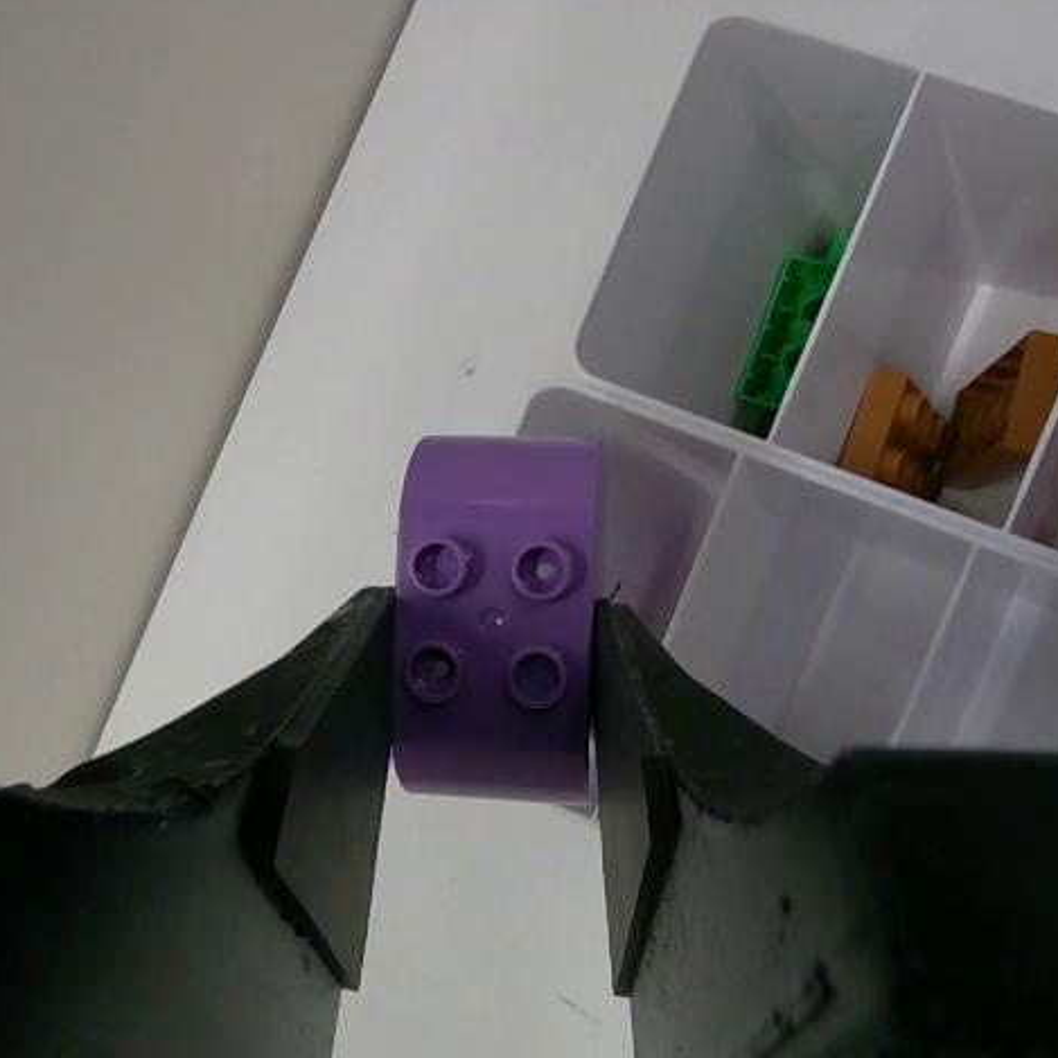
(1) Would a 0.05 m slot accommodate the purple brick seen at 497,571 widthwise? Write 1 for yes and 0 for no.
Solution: 1
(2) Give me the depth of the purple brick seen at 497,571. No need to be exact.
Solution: It's 14 cm away.
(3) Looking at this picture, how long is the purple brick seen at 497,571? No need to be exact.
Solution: I'd say 6 cm.
